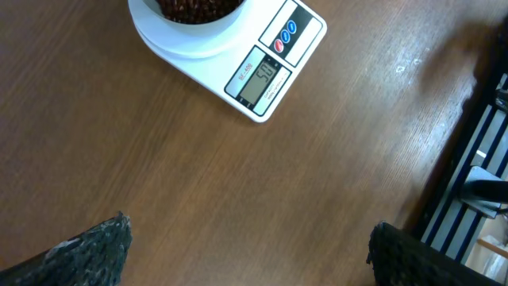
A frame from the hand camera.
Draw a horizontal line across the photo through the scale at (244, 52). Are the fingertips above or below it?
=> below
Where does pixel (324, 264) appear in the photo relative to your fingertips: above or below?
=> below
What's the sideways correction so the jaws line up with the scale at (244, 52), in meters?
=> 0.012 meters left
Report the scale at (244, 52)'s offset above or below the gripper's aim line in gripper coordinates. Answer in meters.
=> 0.034 meters up
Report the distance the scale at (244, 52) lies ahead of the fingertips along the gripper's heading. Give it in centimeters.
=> 24.9 centimeters
